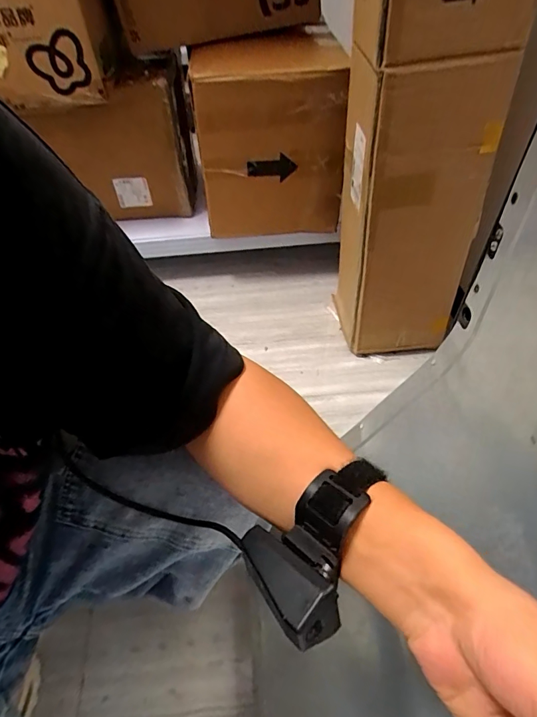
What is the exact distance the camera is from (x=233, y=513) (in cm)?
35.6

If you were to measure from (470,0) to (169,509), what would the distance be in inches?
27.00

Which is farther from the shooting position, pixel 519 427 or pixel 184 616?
pixel 184 616

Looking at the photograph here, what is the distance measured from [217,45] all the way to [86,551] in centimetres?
89.3

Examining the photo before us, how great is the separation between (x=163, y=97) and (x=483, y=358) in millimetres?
868

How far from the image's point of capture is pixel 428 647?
0.204 meters

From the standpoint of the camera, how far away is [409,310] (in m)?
0.888

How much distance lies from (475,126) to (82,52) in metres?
0.669

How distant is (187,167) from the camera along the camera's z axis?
1109mm

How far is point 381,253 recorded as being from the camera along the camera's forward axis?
80.0 centimetres

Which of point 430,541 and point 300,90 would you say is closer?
point 430,541

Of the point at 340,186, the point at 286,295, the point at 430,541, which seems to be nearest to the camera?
the point at 430,541

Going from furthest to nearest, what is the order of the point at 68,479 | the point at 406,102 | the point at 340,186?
the point at 340,186 → the point at 406,102 → the point at 68,479

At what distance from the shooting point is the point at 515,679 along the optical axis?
0.169m

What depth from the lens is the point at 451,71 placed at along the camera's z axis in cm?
56.9

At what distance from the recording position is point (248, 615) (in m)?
0.630

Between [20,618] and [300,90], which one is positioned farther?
[300,90]

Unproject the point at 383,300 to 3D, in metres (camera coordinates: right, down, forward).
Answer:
(0.240, -0.119, 0.878)

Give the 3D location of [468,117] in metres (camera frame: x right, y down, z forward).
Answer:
(0.284, -0.343, 0.601)

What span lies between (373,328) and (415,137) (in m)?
0.390

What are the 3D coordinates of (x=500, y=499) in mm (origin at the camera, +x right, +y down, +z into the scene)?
(166, 101, 302)

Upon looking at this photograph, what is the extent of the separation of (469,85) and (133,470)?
2.074 feet

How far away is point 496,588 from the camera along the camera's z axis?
196mm
